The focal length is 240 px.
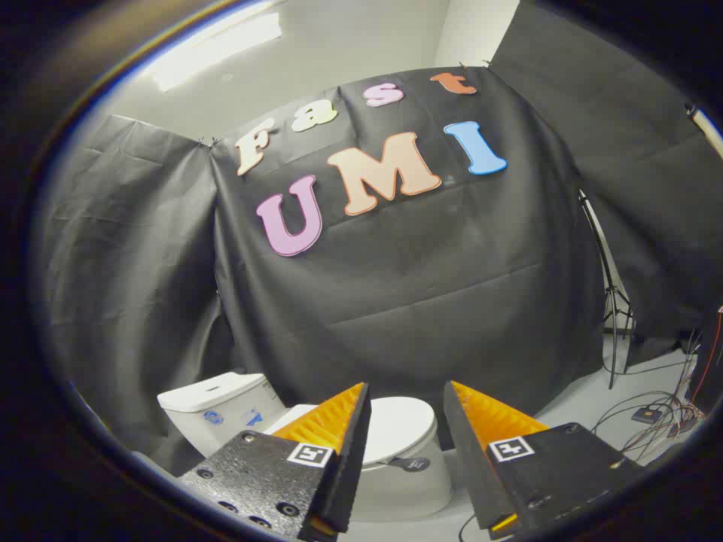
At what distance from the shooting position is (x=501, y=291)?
608mm

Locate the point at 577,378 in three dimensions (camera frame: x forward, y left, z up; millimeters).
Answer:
(522, -752, -457)

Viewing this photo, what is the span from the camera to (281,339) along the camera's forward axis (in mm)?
791

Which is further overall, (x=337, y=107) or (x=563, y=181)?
(x=337, y=107)

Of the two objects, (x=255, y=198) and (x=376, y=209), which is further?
(x=255, y=198)

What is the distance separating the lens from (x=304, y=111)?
3.119 feet

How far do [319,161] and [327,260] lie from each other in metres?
0.459

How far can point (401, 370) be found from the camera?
66.2cm

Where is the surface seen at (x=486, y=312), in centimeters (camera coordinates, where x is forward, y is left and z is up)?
(61.4, -34.9, -13.7)

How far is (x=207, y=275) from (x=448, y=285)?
35.76 inches

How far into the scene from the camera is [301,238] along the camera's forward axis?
81.6cm

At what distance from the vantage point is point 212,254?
92.4 centimetres

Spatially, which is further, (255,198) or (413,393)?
(255,198)

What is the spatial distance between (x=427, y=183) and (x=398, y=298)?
16.84 inches

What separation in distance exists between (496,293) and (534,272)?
143 mm

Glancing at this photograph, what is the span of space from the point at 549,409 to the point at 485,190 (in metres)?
0.846

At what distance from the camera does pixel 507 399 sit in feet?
1.829

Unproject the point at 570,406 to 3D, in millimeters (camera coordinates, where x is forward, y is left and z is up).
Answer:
(392, -586, -473)

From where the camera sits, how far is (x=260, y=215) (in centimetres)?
89.6

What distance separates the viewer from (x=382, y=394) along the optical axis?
66.8 cm

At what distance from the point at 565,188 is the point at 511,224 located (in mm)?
309
